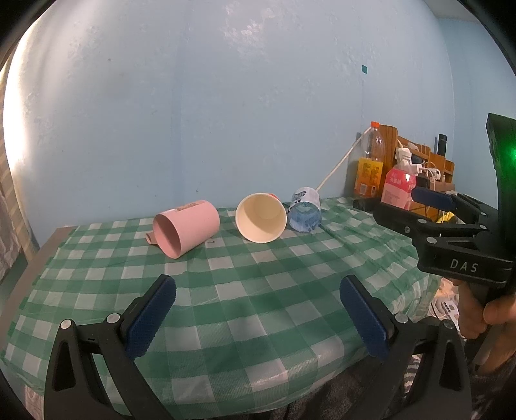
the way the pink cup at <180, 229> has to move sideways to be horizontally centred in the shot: right.
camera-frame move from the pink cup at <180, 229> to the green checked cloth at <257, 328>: 106mm right, 100mm down and 74mm back
